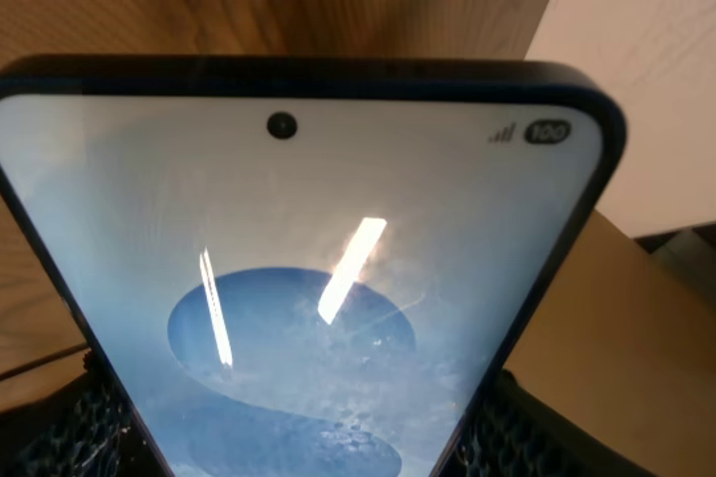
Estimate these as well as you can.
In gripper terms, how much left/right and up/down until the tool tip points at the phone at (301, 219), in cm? right by 0.2 cm and up by 4.8 cm
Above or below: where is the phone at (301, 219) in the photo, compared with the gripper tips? above
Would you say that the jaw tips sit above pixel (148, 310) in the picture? no
